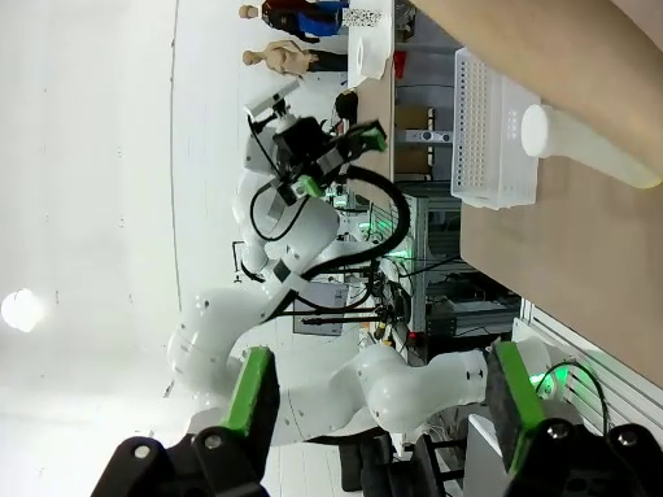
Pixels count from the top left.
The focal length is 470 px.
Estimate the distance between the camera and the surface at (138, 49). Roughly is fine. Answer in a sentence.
The camera is separated from the surface at (138, 49) by 4.5 m.

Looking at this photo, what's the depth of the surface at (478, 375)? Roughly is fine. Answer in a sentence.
Seen from the camera, the surface at (478, 375) lies at a depth of 0.9 m.

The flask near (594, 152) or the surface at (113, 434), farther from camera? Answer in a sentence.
Of the flask near (594, 152) and the surface at (113, 434), the camera is farther from the surface at (113, 434).

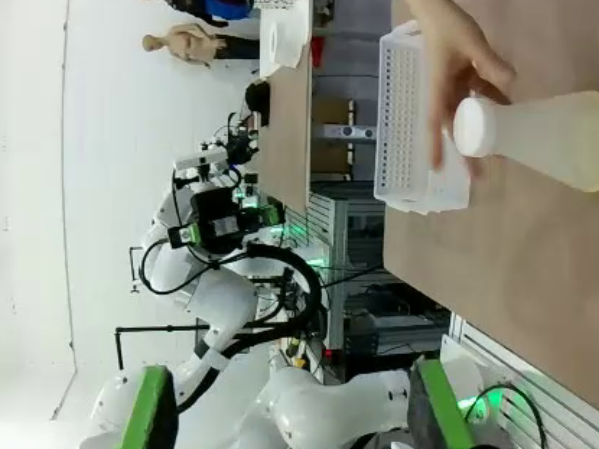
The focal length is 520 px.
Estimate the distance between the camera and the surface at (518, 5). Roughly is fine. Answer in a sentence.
The camera is separated from the surface at (518, 5) by 0.6 m.

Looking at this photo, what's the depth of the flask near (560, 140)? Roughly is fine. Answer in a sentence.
Seen from the camera, the flask near (560, 140) lies at a depth of 0.4 m.

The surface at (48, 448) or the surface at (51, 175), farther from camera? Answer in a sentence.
Of the surface at (48, 448) and the surface at (51, 175), the camera is farther from the surface at (51, 175).

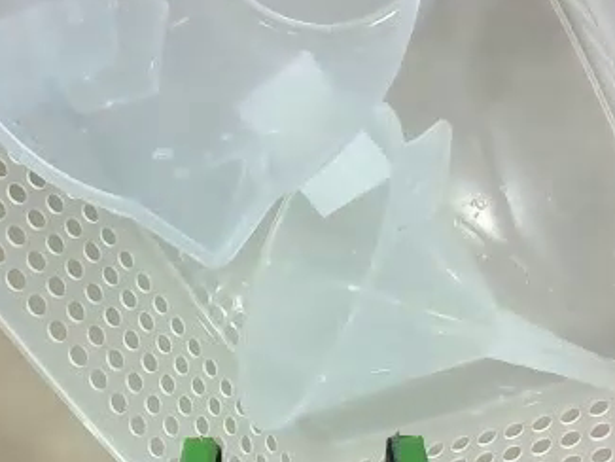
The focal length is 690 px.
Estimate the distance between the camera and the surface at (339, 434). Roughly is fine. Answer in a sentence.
The camera is separated from the surface at (339, 434) by 0.3 m.

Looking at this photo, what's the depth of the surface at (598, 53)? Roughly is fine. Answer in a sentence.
Seen from the camera, the surface at (598, 53) lies at a depth of 0.2 m.

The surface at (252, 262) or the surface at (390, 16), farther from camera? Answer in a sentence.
Of the surface at (252, 262) and the surface at (390, 16), the camera is farther from the surface at (252, 262).

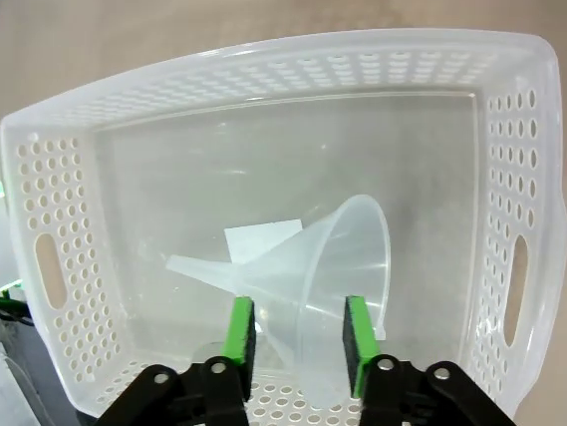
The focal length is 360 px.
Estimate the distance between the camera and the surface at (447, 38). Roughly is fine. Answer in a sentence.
The camera is separated from the surface at (447, 38) by 0.1 m.

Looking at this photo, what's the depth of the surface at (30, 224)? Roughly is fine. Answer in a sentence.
Seen from the camera, the surface at (30, 224) lies at a depth of 0.2 m.

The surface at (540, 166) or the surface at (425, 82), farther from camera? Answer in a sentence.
Of the surface at (540, 166) and the surface at (425, 82), the camera is farther from the surface at (425, 82).

